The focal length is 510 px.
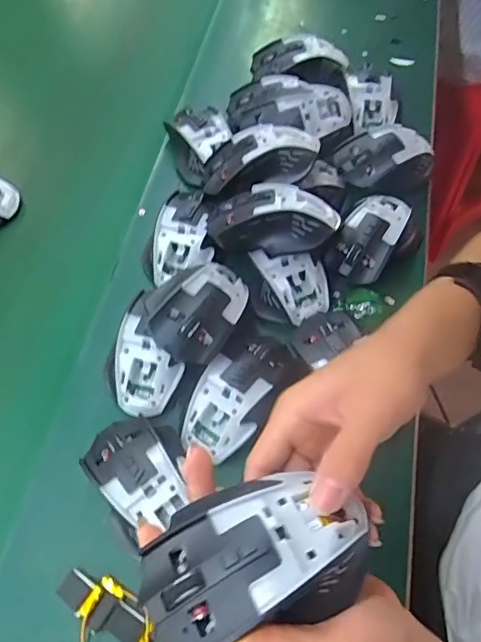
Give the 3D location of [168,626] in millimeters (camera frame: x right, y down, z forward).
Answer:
(-32, 136, 226)

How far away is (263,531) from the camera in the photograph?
234 mm

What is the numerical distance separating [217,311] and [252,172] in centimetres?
14.9

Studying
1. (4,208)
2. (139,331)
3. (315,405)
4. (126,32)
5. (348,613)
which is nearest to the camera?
(348,613)

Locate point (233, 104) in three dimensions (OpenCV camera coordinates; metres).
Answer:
(-0.007, -0.249, 0.601)

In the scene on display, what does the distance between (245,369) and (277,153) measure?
0.680 ft

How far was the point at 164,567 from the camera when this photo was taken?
240 millimetres

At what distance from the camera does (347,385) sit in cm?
27.7

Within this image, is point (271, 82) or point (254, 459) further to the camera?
point (271, 82)

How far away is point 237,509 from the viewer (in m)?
0.24

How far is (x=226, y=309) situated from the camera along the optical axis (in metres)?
0.42

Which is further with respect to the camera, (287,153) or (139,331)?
(287,153)

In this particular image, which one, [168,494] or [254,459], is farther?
[168,494]

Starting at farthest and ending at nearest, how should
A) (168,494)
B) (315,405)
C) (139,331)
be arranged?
1. (139,331)
2. (168,494)
3. (315,405)

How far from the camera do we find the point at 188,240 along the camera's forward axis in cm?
48.4

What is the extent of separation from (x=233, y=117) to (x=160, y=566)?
0.51m

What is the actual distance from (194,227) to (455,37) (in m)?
0.77

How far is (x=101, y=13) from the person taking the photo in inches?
52.05

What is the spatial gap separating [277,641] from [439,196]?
1219 millimetres

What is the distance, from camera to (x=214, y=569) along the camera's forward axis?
8.91 inches

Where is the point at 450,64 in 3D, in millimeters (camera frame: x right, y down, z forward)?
(404, -492, 984)

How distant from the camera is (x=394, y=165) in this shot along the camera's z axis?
0.51 metres

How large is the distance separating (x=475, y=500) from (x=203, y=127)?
0.46 metres
